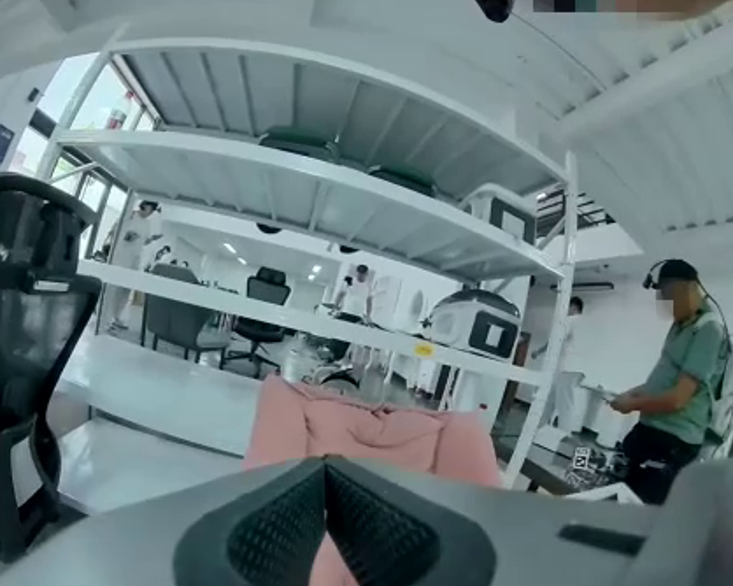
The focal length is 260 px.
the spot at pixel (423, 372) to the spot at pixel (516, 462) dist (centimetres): 268.6
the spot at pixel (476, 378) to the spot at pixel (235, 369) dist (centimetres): 203.6
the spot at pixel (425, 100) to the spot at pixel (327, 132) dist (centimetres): 49.4
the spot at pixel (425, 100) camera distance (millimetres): 823
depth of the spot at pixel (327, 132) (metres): 1.128
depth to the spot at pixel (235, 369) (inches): 87.7
